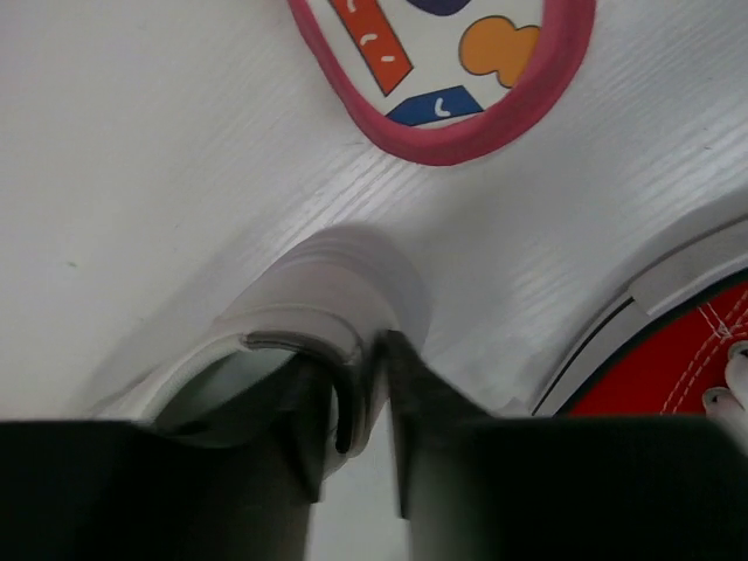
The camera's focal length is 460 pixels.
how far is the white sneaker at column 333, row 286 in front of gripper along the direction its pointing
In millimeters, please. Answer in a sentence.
The fingertips would draw even with the white sneaker at column 333, row 286 after a forward move of 15 mm.
